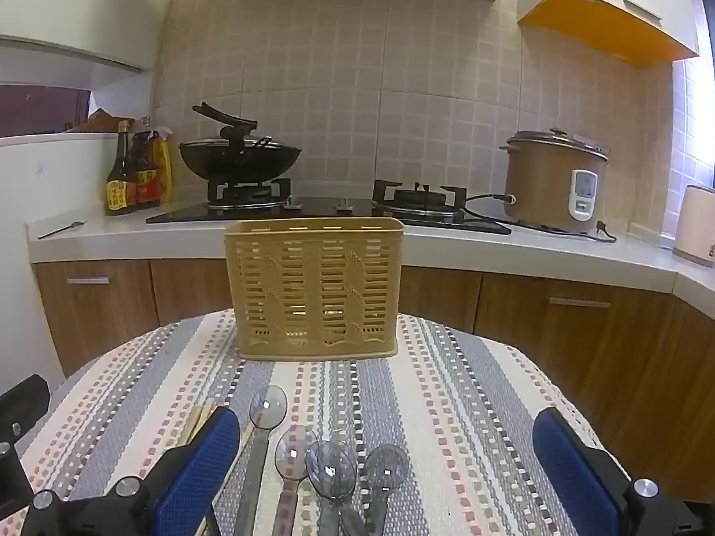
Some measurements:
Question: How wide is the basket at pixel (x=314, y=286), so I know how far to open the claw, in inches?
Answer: 7.0

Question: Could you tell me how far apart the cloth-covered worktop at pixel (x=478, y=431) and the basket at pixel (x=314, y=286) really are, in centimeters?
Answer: 20.7

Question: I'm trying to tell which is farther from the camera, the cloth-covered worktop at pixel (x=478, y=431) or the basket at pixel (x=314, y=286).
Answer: basket

